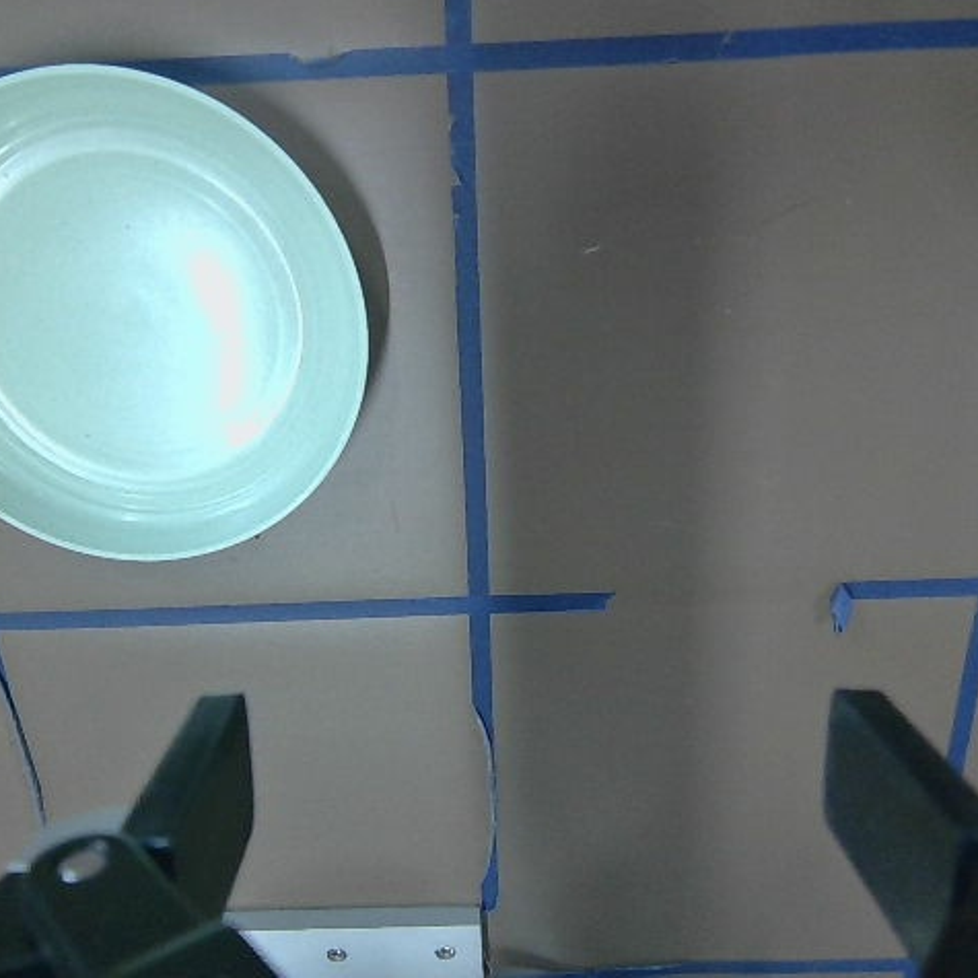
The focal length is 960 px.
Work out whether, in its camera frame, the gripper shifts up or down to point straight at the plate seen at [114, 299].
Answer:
up
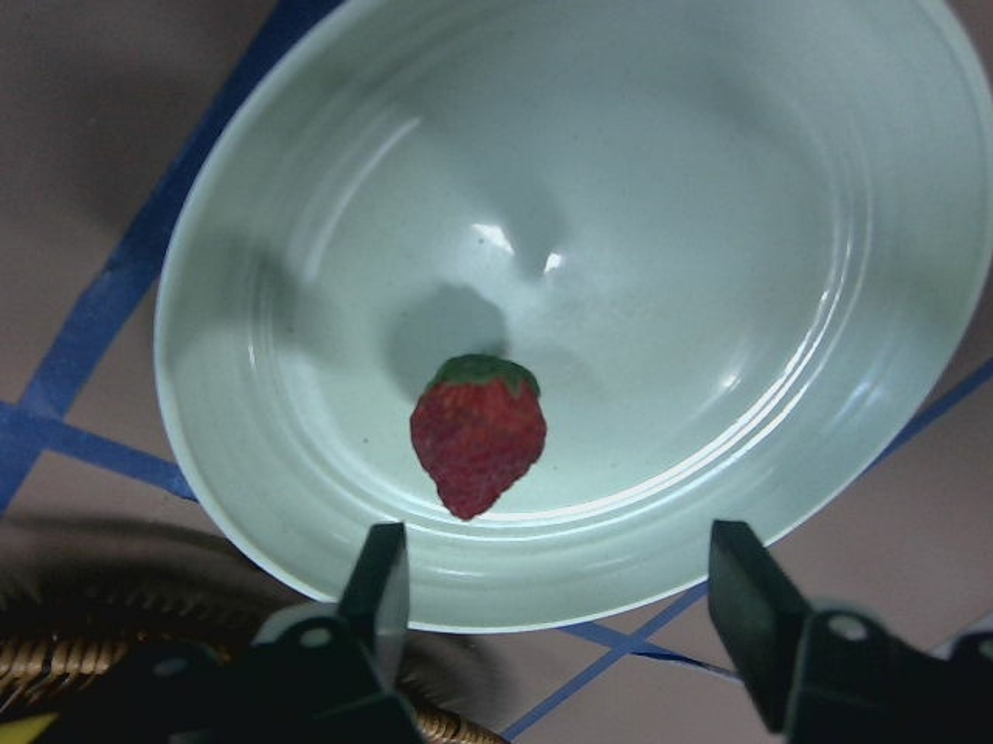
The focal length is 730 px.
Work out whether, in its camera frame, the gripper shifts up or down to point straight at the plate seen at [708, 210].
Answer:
up
